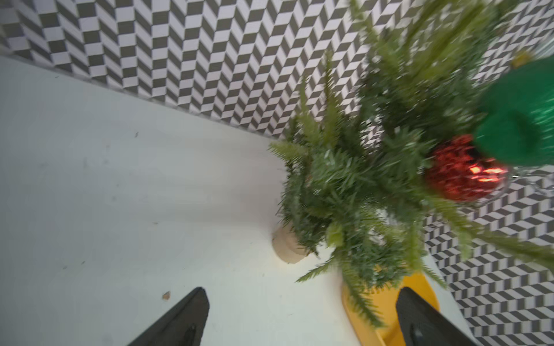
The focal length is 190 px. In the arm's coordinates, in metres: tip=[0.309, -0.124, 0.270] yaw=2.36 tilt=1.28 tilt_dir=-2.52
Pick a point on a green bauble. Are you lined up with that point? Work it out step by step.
Green bauble: at (514, 133)
Spot straight below the gripper: below the image
Error right in the image ≈ 0.095 m
Error up in the image ≈ 0.070 m
Image right, in the arm's axes = (cos(yaw), sin(yaw)) = (cos(2.36), sin(2.36)) = (-0.710, 0.704)
Image up, in the arm's axes = (-sin(yaw), cos(yaw)) = (-0.704, -0.710)
Move = error right · image right + error up · image up = 0.095 · (-0.710, 0.704) + 0.070 · (-0.704, -0.710) = (-0.117, 0.017) m
Goal = tip + move = (0.309, -0.124) + (-0.117, 0.017) = (0.192, -0.107) m
Distance to move = √((-0.117)² + 0.017²) = 0.118 m
Lined up (within 0.02 m)? 0.118 ≥ 0.02, so no
